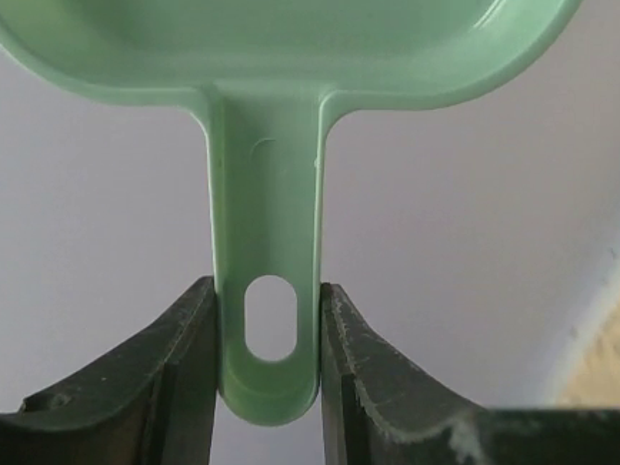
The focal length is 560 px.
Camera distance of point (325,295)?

0.126 meters

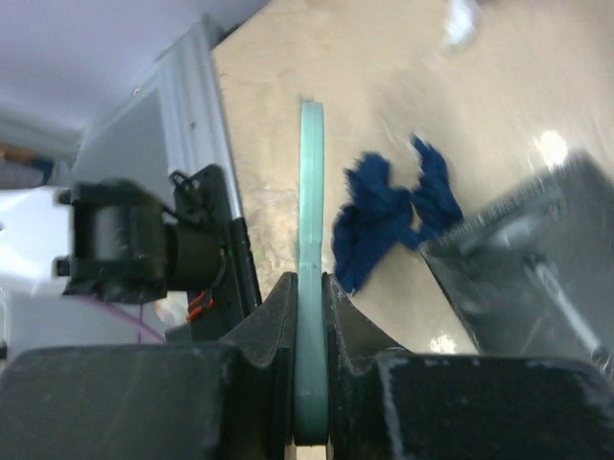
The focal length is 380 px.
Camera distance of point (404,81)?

0.306 meters

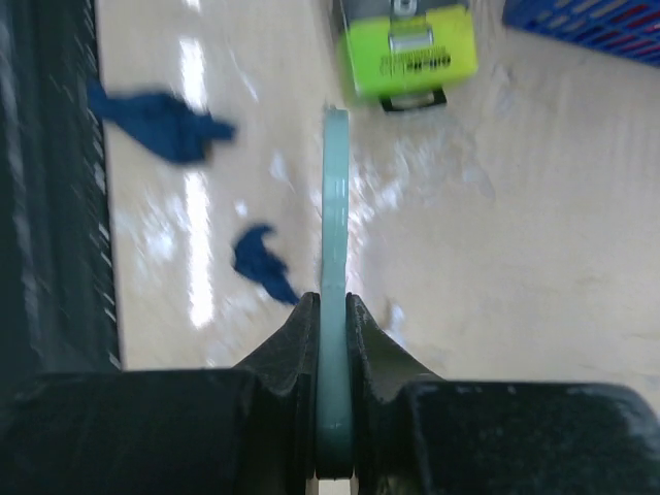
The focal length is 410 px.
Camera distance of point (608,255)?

0.395 meters

